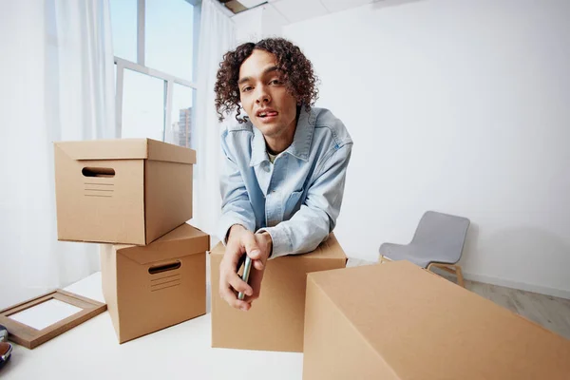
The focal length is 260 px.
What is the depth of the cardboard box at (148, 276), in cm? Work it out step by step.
Edges: (102, 293), (206, 266)
True size: about 25.3 cm
Size in pixels = sqrt((206 - 102)^2 + (293 - 266)^2) = 107 px
Depth = focal length * true size / size in pixels = 260 * 25.3 / 107 = 61.5 cm
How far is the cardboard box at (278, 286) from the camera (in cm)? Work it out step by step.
Edges: (210, 262), (347, 262)
True size: about 29.5 cm
Size in pixels = 347 - 210 = 137 px
Depth = focal length * true size / size in pixels = 260 * 29.5 / 137 = 56.0 cm
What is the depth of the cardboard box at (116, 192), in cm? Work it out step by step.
Edges: (54, 191), (192, 191)
True size: about 32.3 cm
Size in pixels = 192 - 54 = 138 px
Depth = focal length * true size / size in pixels = 260 * 32.3 / 138 = 60.9 cm
